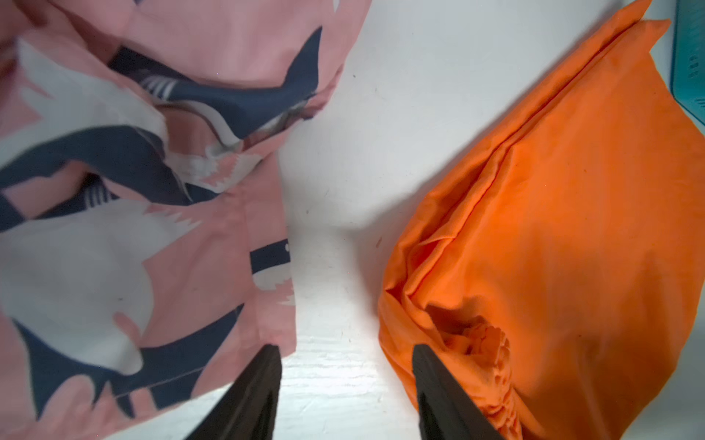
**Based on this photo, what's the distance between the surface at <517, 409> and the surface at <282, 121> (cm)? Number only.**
25.8

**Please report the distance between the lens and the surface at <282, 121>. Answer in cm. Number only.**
12.2

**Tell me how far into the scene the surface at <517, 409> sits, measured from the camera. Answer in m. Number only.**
0.193

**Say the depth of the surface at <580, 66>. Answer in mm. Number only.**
223

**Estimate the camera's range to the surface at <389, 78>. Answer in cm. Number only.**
16.7

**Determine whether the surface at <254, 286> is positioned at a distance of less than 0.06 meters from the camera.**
No

